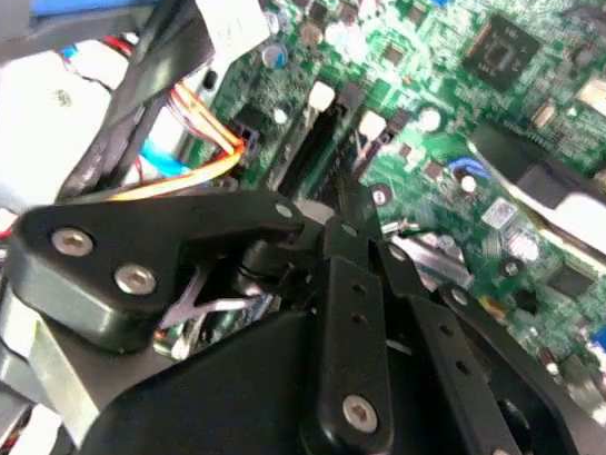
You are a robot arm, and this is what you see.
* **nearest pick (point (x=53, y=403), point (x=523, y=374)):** Point (x=53, y=403).
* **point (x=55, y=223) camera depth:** 7.5 cm.
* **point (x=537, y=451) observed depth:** 8.9 cm.
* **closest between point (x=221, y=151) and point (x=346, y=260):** Point (x=346, y=260).
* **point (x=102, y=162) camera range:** 13.4 cm.
